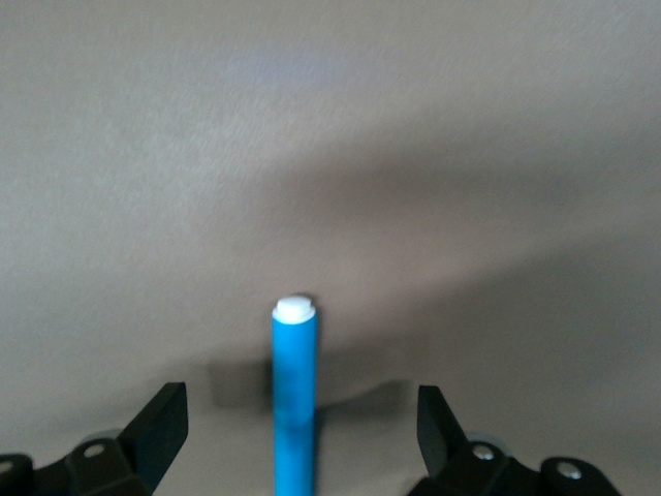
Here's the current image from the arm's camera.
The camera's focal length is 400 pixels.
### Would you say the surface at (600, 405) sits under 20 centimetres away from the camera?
yep

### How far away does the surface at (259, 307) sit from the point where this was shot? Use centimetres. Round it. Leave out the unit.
15

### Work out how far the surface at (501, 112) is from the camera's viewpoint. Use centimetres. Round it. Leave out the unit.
13

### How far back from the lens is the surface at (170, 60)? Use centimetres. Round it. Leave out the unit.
14

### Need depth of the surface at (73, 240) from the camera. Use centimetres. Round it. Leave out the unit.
15

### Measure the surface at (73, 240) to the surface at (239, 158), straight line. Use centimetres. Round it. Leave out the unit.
7

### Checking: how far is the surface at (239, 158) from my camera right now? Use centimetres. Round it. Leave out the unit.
14

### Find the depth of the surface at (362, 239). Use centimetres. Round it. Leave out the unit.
15

